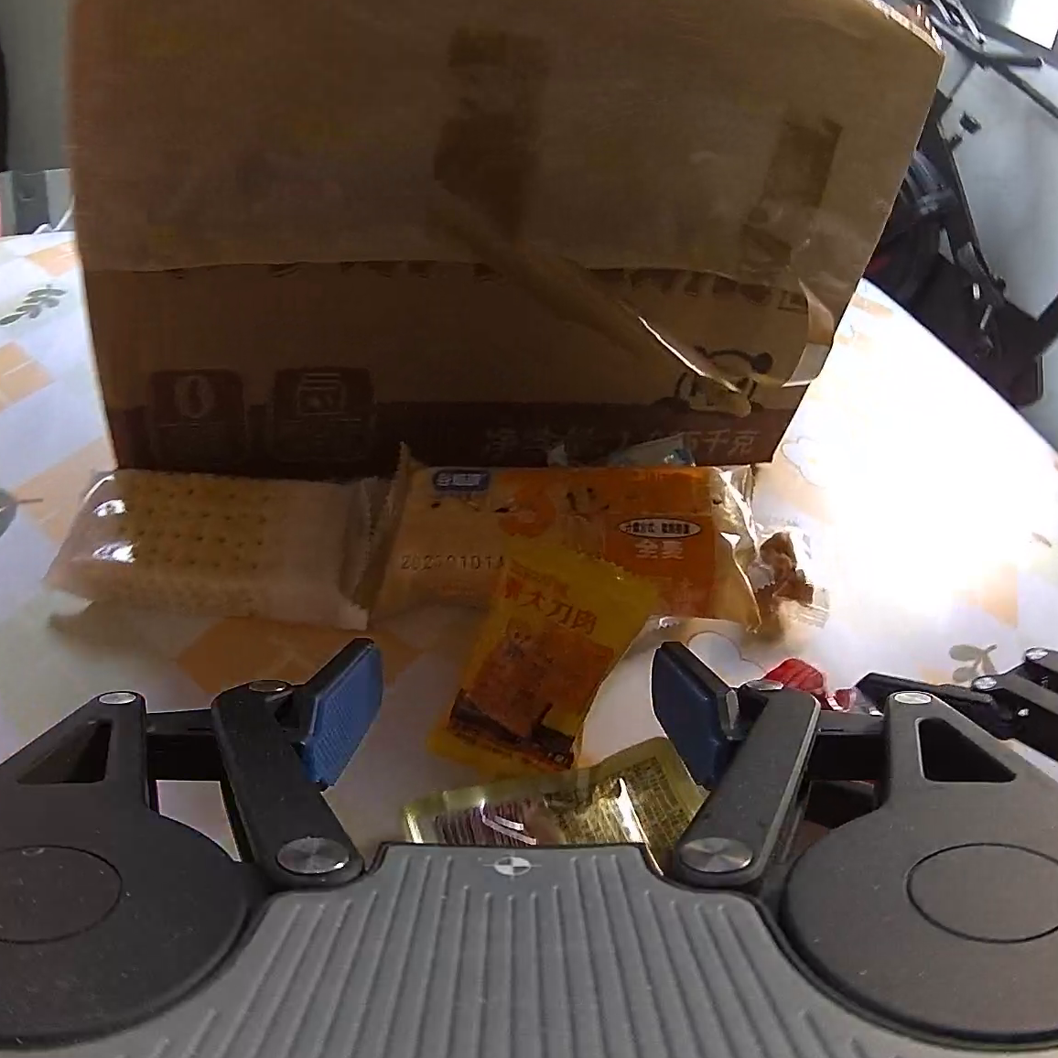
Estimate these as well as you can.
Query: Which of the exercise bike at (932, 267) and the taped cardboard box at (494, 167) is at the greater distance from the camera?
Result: The exercise bike.
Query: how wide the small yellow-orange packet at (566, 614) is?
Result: 37 mm.
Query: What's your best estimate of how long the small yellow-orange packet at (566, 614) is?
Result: 66 mm.
